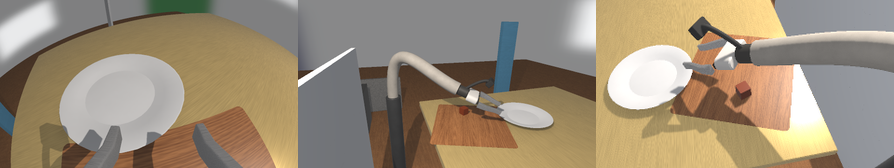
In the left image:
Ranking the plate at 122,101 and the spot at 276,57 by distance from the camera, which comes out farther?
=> The spot at 276,57
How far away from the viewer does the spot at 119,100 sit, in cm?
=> 23.2cm
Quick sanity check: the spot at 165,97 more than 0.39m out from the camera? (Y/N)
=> N
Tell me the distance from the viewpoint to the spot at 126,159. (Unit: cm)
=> 15.3cm
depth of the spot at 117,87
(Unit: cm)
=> 26.1cm
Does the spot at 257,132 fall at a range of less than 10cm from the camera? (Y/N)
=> N
